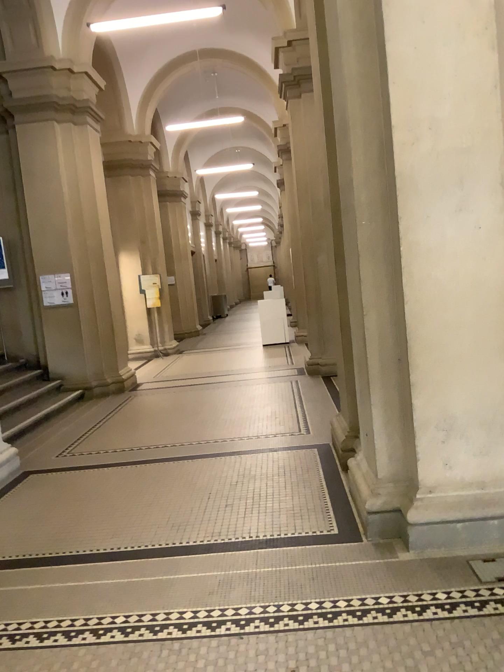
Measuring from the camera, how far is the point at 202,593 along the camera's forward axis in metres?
2.66

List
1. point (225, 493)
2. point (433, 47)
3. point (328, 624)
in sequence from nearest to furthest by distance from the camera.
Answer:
point (328, 624), point (433, 47), point (225, 493)

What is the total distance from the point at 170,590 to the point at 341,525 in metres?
1.06

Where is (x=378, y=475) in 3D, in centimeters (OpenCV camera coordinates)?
(69, 78, 309)

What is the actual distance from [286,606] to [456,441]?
3.88 feet

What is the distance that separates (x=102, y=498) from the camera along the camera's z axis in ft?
13.3

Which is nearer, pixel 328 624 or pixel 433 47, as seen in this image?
pixel 328 624

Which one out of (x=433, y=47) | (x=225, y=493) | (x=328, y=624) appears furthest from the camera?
(x=225, y=493)

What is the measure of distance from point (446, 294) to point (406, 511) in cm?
114

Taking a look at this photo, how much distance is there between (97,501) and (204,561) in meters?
1.36

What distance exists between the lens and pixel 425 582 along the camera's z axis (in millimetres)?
2566

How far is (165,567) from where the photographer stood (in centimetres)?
295

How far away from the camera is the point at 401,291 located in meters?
2.90

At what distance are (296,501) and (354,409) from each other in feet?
2.50

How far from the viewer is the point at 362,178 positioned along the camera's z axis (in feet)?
9.74

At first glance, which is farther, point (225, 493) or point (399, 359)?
point (225, 493)

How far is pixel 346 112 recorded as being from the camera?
2.96m

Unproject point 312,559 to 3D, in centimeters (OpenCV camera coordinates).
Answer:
(31, 116, 288)

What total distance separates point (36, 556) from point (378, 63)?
3245 millimetres

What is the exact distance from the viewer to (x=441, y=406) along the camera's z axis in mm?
2867

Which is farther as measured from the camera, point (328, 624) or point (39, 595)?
point (39, 595)

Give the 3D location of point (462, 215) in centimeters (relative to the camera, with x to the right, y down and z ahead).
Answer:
(103, -59, 277)

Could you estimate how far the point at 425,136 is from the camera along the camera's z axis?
2.74 m
